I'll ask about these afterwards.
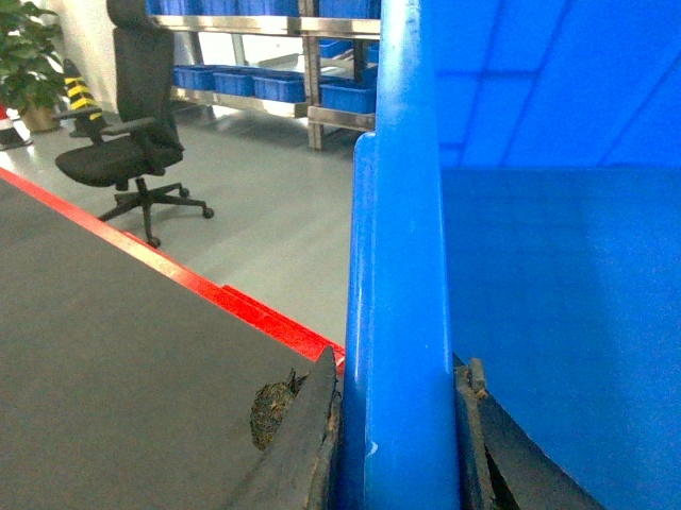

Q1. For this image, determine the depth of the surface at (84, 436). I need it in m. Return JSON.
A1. {"answer_m": 0.422}

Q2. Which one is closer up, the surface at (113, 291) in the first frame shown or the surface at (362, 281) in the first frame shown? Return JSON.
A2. {"answer": "surface at (362, 281) in the first frame shown"}

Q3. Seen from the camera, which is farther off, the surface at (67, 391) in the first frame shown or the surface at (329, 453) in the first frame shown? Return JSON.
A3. {"answer": "surface at (67, 391) in the first frame shown"}

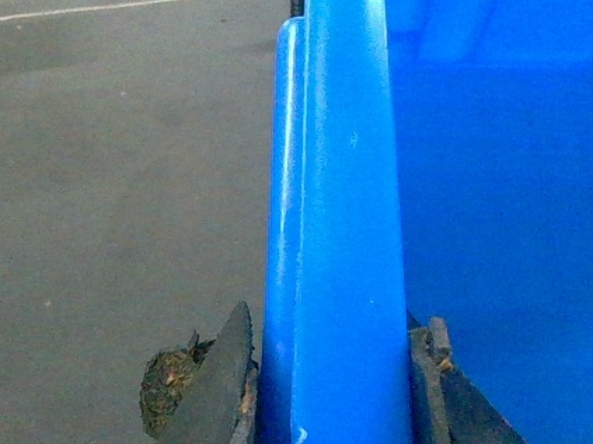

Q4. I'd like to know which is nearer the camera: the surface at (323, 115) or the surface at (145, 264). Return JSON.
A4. {"answer": "surface at (323, 115)"}

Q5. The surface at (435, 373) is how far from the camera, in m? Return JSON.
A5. {"answer_m": 0.084}

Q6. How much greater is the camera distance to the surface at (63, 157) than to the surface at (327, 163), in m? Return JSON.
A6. {"answer_m": 0.639}

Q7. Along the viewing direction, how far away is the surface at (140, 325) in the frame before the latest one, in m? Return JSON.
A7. {"answer_m": 0.559}

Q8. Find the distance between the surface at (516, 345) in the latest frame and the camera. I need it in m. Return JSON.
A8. {"answer_m": 0.240}

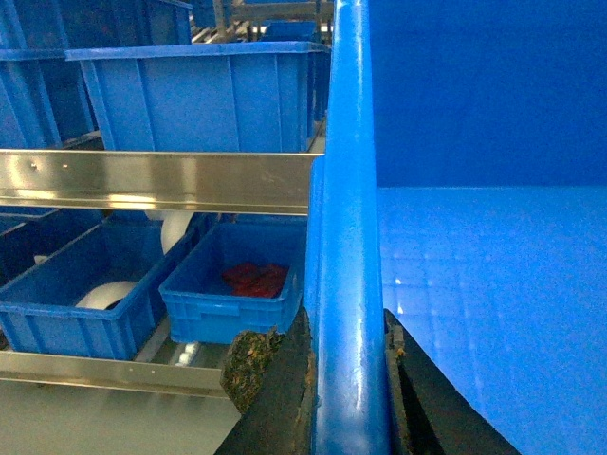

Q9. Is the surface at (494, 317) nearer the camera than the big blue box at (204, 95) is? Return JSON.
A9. {"answer": true}

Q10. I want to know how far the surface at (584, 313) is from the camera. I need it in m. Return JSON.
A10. {"answer_m": 0.249}

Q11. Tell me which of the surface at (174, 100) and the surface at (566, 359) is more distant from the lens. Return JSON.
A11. {"answer": "surface at (174, 100)"}

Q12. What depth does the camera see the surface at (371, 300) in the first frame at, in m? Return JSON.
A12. {"answer_m": 0.085}

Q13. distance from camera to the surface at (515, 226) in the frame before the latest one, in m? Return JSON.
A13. {"answer_m": 0.263}

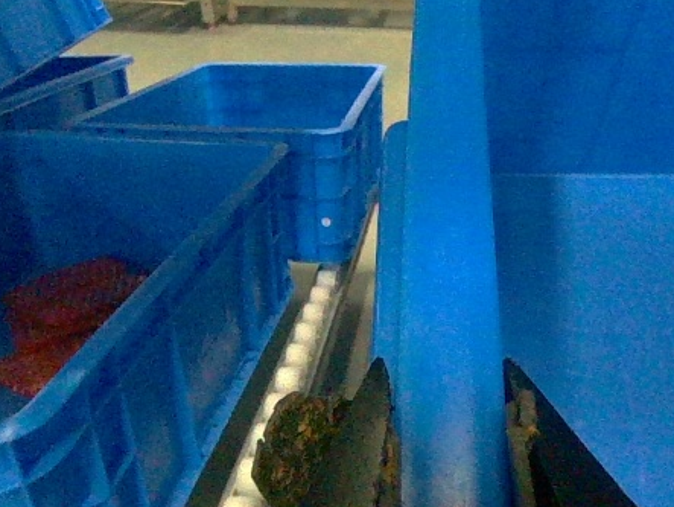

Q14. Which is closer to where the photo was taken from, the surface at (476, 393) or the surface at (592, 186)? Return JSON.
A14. {"answer": "surface at (476, 393)"}

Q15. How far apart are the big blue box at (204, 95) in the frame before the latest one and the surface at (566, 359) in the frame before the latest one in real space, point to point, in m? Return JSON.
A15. {"answer_m": 0.523}

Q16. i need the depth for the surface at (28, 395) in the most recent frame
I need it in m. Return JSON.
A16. {"answer_m": 0.517}

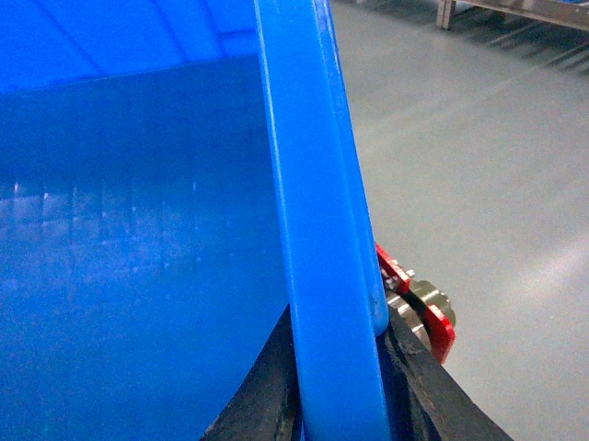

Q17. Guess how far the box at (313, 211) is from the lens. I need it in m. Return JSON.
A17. {"answer_m": 0.074}

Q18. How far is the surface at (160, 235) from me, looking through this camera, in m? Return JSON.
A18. {"answer_m": 0.242}

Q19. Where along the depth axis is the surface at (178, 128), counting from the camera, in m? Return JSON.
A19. {"answer_m": 0.264}

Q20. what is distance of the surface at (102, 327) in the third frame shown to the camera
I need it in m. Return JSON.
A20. {"answer_m": 0.861}

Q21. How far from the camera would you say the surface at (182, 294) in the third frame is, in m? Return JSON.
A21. {"answer_m": 0.911}

